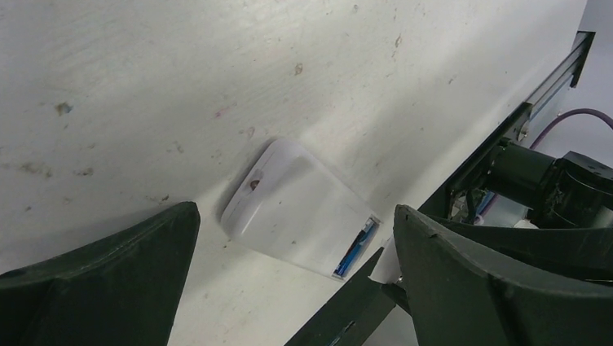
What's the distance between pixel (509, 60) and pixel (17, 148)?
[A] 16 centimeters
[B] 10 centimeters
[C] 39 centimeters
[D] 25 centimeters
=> C
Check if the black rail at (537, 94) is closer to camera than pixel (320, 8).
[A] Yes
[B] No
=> B
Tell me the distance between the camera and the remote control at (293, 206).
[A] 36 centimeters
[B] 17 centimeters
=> B
